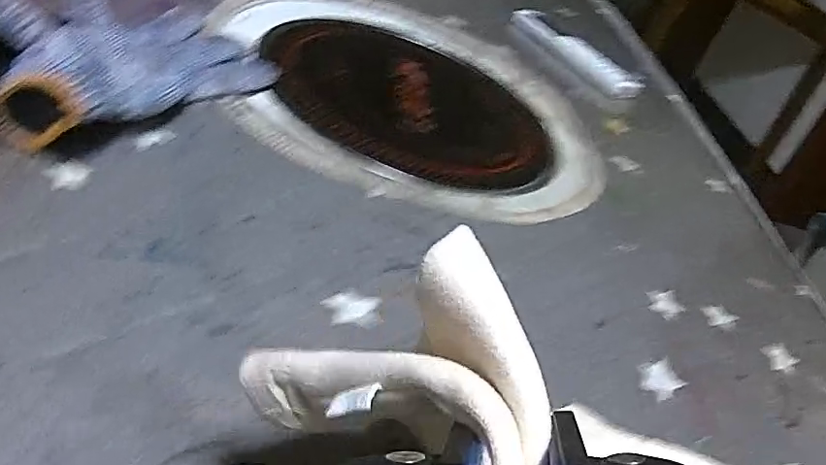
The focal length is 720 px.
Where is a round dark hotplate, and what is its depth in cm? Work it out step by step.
Location: (405, 105)
Edge pixels: (260, 45), (551, 166)
Size in the image = √((551 - 260)² + (166 - 45)²) = 315 px
True size ≈ 23.0 cm
Distance from the camera = focal length · true size / size in the image = 720 · 23.0 / 315 = 52.6 cm
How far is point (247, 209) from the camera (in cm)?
33.3
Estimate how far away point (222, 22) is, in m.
0.481
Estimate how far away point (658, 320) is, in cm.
42.4
